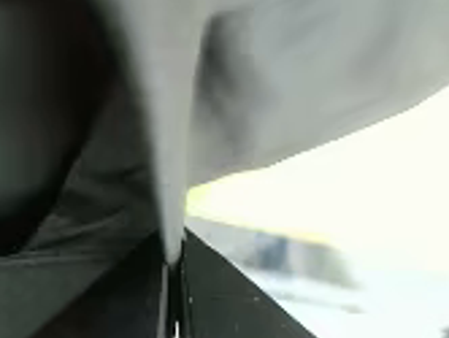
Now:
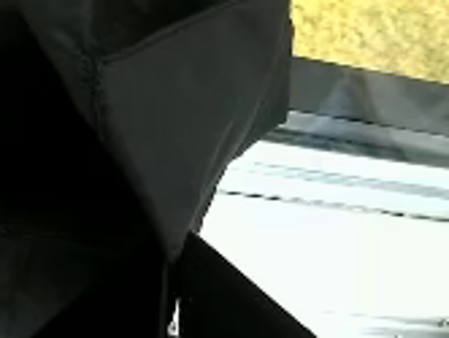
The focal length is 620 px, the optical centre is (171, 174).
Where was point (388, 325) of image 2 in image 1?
out of view
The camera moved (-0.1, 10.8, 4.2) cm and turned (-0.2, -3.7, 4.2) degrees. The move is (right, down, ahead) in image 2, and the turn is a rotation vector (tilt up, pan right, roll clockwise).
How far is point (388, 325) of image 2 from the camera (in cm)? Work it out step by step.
Same point in image 1: out of view, so can't triangulate
Depth by eye ~ 51.7 cm
